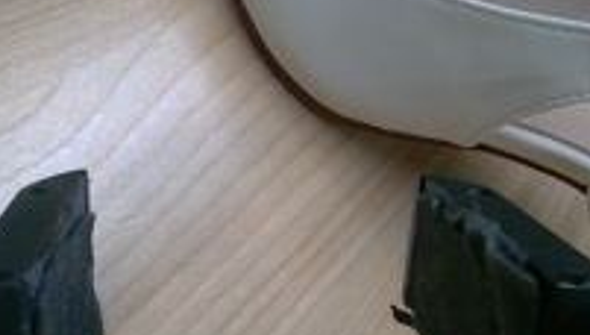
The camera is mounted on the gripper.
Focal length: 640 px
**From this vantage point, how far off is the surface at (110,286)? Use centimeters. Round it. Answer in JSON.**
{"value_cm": 13}

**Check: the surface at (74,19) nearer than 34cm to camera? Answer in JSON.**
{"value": true}

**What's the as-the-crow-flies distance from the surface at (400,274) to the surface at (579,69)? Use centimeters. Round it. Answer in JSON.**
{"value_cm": 7}

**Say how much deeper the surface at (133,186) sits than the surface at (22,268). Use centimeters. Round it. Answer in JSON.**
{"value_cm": 7}

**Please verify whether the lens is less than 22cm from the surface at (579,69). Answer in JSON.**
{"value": true}

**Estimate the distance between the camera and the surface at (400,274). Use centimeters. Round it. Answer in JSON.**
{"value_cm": 17}

